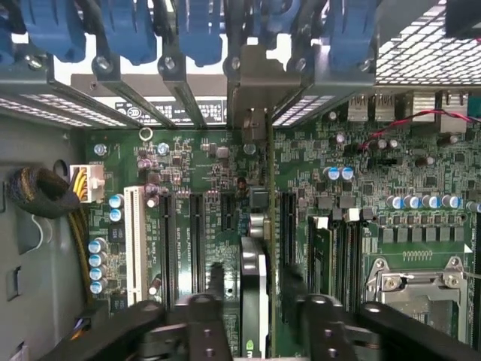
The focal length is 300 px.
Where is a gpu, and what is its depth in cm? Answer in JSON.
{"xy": [259, 249], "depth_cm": 14.6}
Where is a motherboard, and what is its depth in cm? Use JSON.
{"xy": [188, 195], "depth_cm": 20.2}
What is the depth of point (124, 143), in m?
0.20
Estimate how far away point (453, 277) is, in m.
0.21
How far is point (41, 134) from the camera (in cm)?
16.2
